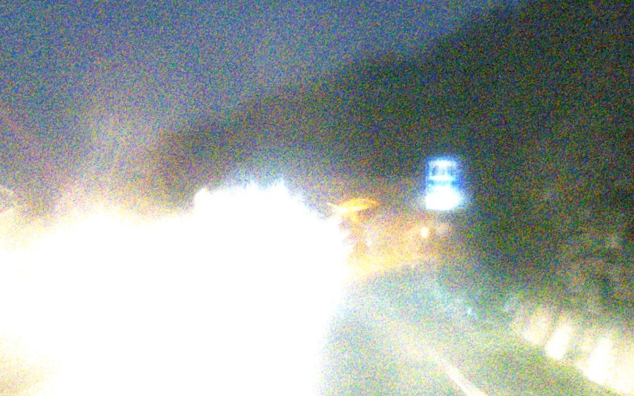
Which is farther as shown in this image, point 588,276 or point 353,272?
point 353,272

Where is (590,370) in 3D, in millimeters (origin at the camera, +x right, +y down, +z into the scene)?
(3158, 1895, 11750)

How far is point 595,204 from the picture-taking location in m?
14.1

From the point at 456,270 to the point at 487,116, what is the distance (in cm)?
373

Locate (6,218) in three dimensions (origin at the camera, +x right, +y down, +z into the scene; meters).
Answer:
(-6.22, 0.41, 20.43)

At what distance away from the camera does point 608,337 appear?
37.8ft

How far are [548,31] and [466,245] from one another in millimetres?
5938

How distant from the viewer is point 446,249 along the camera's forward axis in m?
25.7

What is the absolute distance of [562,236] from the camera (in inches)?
622

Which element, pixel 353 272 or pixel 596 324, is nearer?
pixel 596 324

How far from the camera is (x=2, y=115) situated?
21965 mm

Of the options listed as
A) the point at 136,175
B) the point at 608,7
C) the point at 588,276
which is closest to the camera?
the point at 588,276

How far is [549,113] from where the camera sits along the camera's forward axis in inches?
876

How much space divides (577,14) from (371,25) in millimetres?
5308

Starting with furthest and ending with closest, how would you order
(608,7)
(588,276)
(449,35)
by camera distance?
(449,35), (608,7), (588,276)

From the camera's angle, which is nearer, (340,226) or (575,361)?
(575,361)

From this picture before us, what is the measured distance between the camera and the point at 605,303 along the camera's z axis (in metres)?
12.2

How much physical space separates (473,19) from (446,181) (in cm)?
383

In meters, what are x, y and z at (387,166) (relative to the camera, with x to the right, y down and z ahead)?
(1.78, -0.75, 25.89)

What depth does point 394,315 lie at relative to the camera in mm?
25626

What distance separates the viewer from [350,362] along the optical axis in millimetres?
13945

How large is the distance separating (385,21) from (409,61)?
111 cm

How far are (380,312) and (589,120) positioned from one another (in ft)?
34.6
